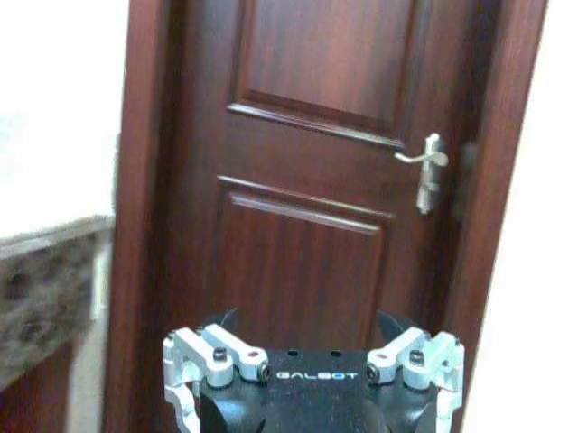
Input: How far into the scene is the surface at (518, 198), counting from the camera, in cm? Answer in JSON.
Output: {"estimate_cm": 64.3}
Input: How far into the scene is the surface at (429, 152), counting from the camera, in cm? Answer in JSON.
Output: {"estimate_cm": 71.9}
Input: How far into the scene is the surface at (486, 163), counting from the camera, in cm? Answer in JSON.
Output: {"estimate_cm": 61.4}
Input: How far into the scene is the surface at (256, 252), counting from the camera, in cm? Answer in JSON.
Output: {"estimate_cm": 76.5}
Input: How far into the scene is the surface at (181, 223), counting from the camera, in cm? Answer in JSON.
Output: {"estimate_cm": 76.2}
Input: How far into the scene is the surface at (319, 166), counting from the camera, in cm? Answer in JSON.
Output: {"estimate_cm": 74.3}
